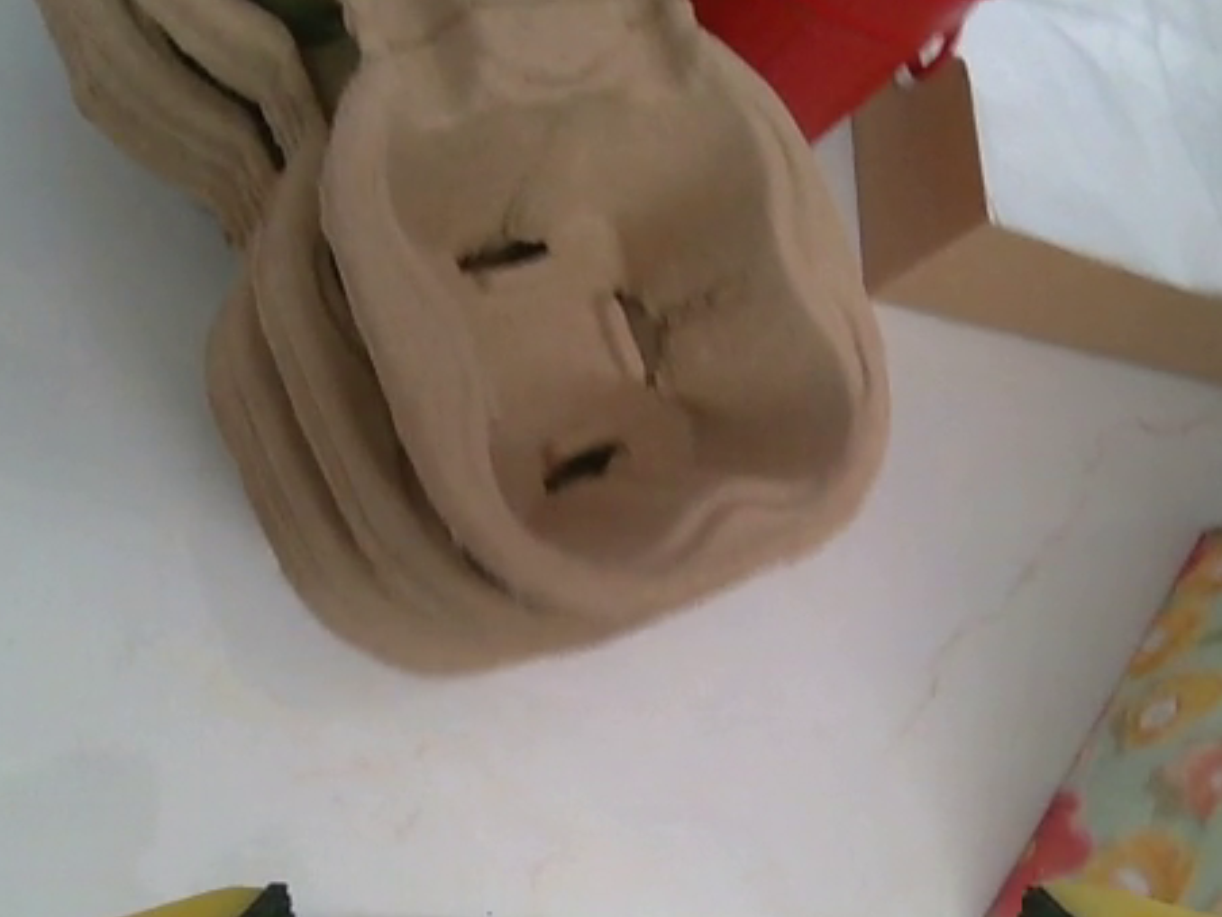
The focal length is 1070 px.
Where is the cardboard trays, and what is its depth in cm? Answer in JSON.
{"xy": [555, 301], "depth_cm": 22.6}
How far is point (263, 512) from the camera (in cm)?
20.8
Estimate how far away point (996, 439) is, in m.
0.378
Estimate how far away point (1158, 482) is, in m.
0.414
